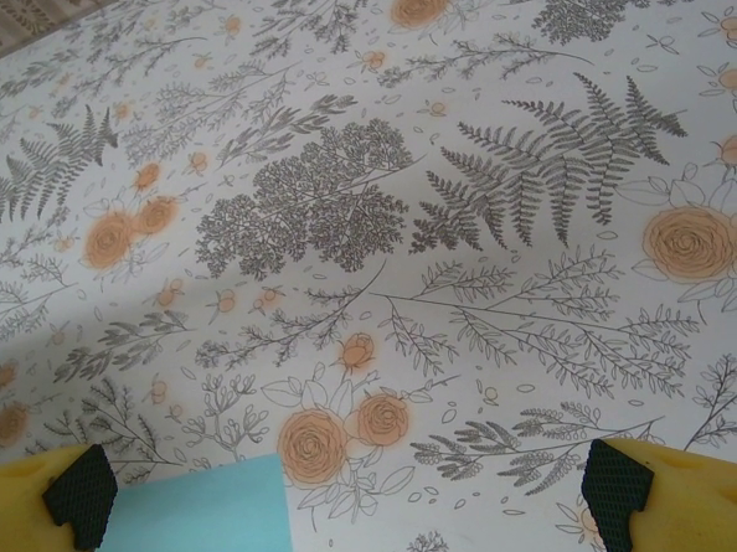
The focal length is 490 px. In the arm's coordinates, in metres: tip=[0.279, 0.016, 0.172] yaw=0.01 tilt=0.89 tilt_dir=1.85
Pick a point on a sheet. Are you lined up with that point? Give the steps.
Sheet: at (396, 237)
Where the gripper would land, going straight down: (452, 476)
Error right in the picture ≈ -0.019 m
Error up in the picture ≈ 0.131 m
Picture right, in the arm's axes = (cos(yaw), sin(yaw)) = (cos(0.01), sin(0.01)) = (1.000, 0.010)
Picture up, in the arm's axes = (-sin(yaw), cos(yaw)) = (-0.010, 1.000)
Move = error right × picture right + error up × picture up = -0.019 × (1.000, 0.010) + 0.131 × (-0.010, 1.000) = (-0.020, 0.131) m
Goal = tip + move = (0.279, 0.016) + (-0.020, 0.131) = (0.259, 0.147) m
Length of the move = √((-0.020)² + 0.131²) = 0.133 m
Lined up (within 0.02 m)? 0.133 ≥ 0.02, so no
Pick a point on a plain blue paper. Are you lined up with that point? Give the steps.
Plain blue paper: at (206, 522)
Where the gripper would land, going straight down: (452, 476)
Error right in the picture ≈ -0.134 m
Error up in the picture ≈ -0.021 m
Picture right, in the arm's axes = (cos(yaw), sin(yaw)) = (cos(0.01), sin(0.01)) = (1.000, 0.010)
Picture up, in the arm's axes = (-sin(yaw), cos(yaw)) = (-0.010, 1.000)
Move = error right × picture right + error up × picture up = -0.134 × (1.000, 0.010) + (-0.021) × (-0.010, 1.000) = (-0.134, -0.022) m
Goal = tip + move = (0.279, 0.016) + (-0.134, -0.022) = (0.145, -0.006) m
Length of the move = √((-0.134)² + (-0.022)²) = 0.136 m
Lined up (within 0.02 m)? 0.136 ≥ 0.02, so no
